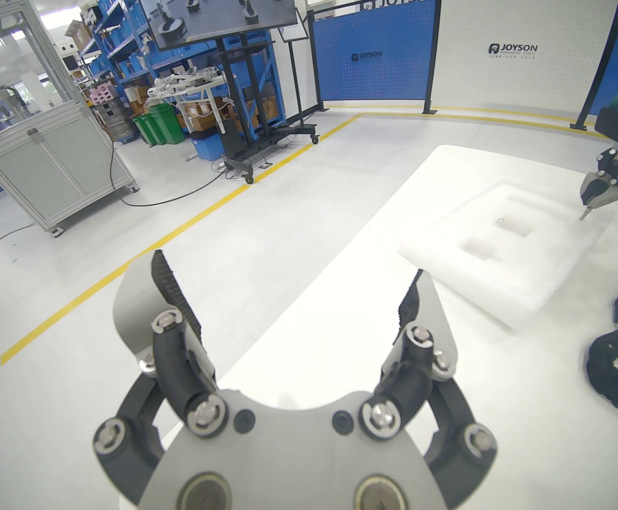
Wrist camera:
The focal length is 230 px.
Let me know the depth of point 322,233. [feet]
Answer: 4.7 feet
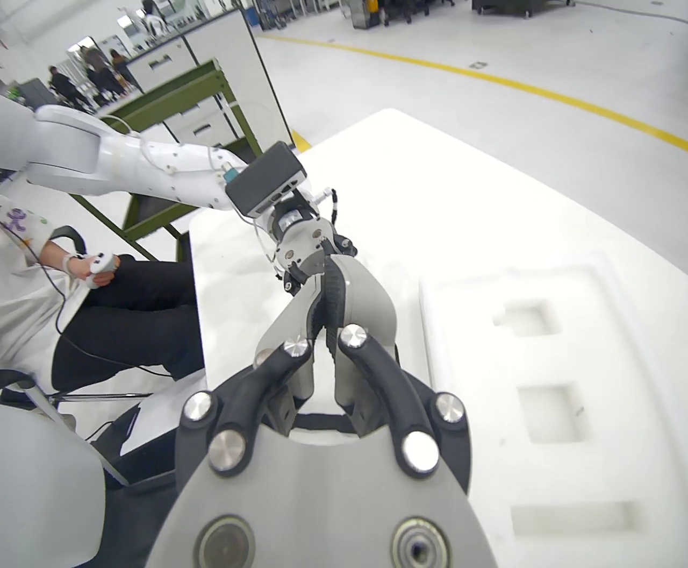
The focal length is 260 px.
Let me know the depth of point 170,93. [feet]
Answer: 2.5 feet
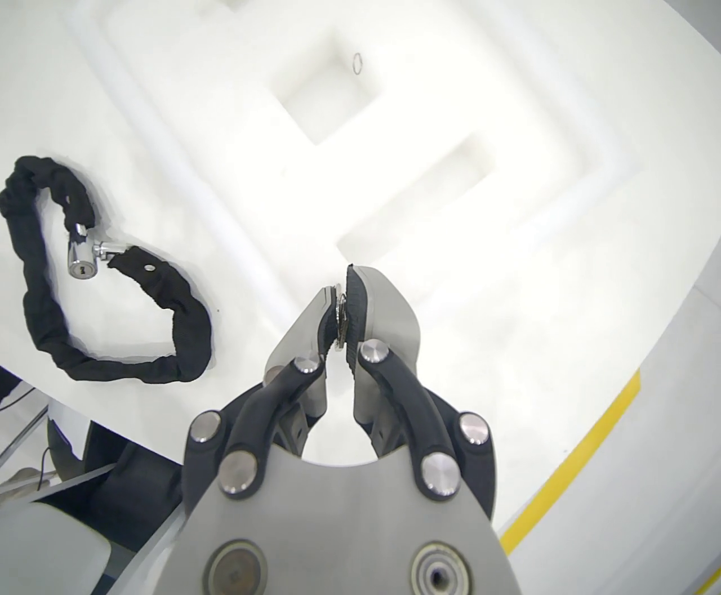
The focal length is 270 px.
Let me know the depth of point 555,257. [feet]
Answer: 0.7 feet
